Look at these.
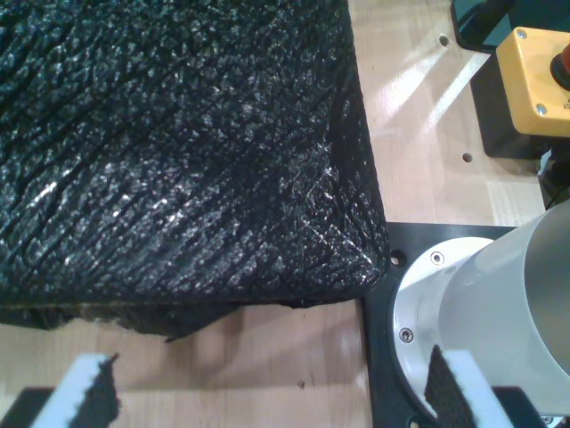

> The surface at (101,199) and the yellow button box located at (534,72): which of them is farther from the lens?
the yellow button box located at (534,72)
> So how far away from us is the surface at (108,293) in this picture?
8.3 inches
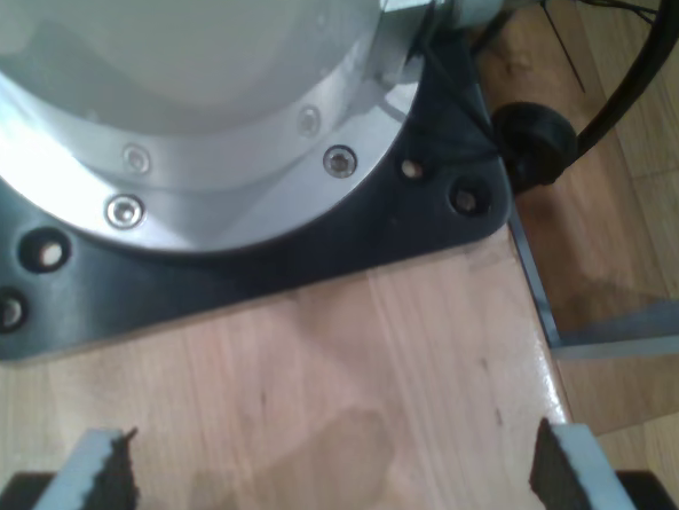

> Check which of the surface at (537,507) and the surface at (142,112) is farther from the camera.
the surface at (537,507)
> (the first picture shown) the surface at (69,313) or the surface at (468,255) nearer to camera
the surface at (69,313)
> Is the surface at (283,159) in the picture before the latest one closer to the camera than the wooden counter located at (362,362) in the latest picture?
no
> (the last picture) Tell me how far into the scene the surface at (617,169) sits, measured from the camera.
39.1 inches
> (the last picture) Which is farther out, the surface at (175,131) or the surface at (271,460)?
the surface at (271,460)
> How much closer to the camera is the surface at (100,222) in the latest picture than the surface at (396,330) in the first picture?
6.0 inches
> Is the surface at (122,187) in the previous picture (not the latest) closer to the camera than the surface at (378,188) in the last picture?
no
